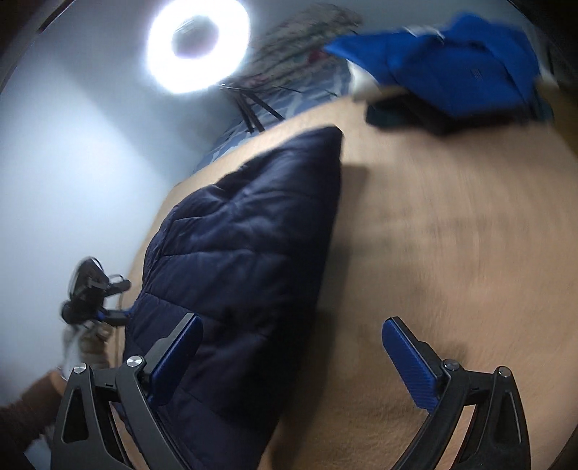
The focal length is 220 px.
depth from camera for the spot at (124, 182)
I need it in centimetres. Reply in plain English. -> The camera is 53.4 cm from the spot at (124, 182).
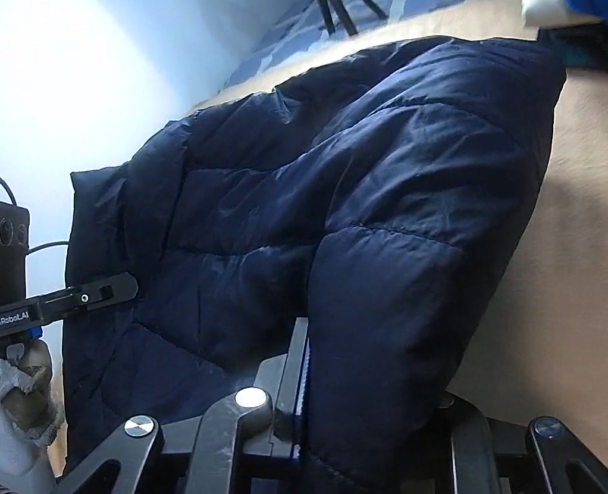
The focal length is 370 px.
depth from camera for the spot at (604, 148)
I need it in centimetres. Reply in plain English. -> The camera is 19.2 cm from the spot at (604, 148).
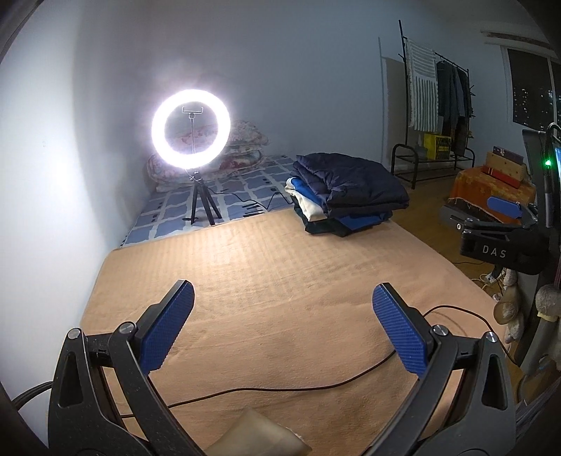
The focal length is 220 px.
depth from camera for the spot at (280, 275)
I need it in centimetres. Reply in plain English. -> The camera is 49.0 cm from the spot at (280, 275).
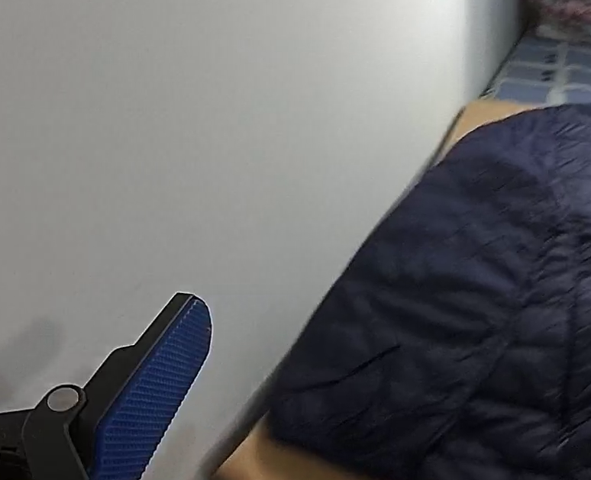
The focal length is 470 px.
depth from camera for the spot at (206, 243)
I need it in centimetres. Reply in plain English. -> The camera is 31.4 cm from the spot at (206, 243).
